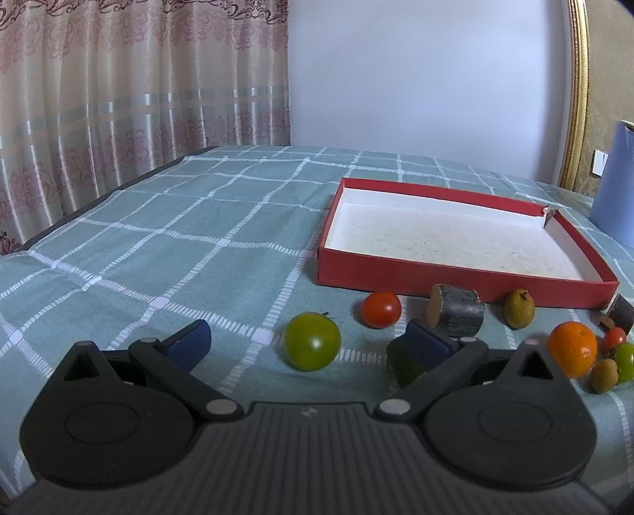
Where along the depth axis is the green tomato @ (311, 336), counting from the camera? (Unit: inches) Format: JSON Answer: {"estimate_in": 6}
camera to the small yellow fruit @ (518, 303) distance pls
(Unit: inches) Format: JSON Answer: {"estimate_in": 7}
